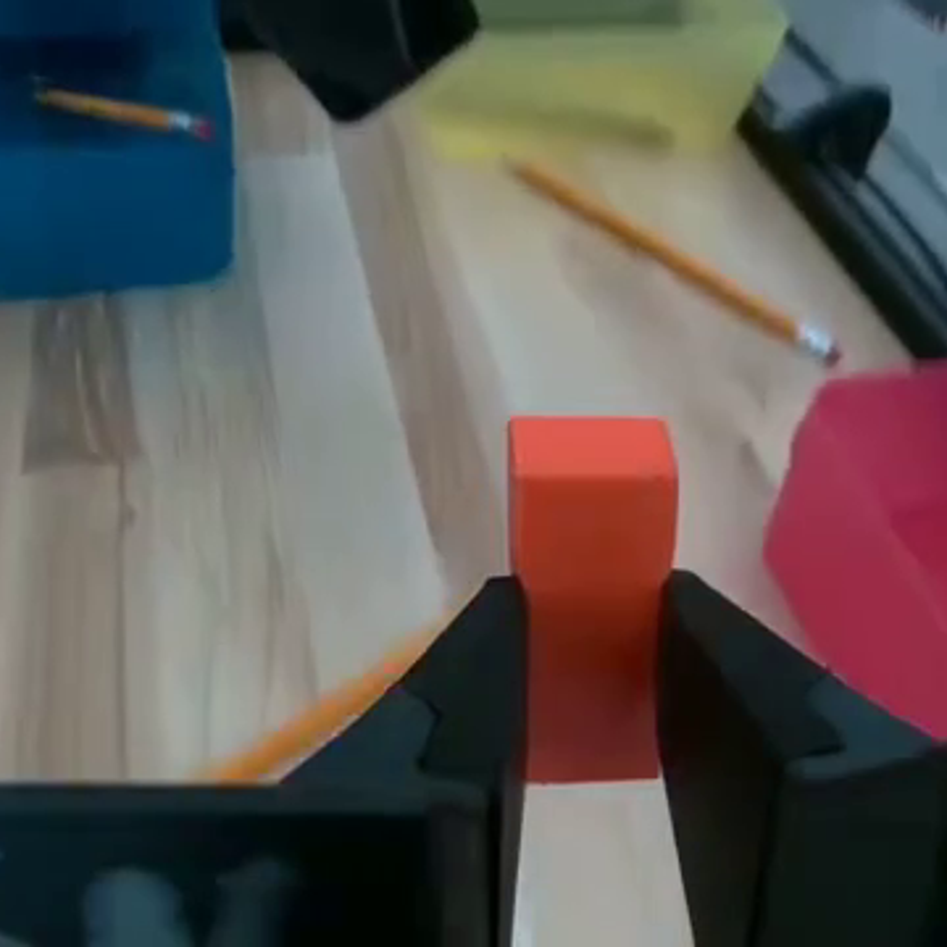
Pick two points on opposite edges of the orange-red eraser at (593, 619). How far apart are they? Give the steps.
True size: about 4.6 cm
Edge pixels: (593, 419), (593, 779)
Size in the image = 779 - 419 = 360 px
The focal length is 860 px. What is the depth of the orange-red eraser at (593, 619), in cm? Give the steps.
Distance = focal length * true size / size in the image = 860 * 4.6 / 360 = 11.0 cm
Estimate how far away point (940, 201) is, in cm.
202.3
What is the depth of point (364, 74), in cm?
21.5
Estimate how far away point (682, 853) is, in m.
0.09
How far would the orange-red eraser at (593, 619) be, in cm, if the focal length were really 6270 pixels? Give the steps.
Distance = focal length * true size / size in the image = 6270 * 4.6 / 360 = 80.1 cm
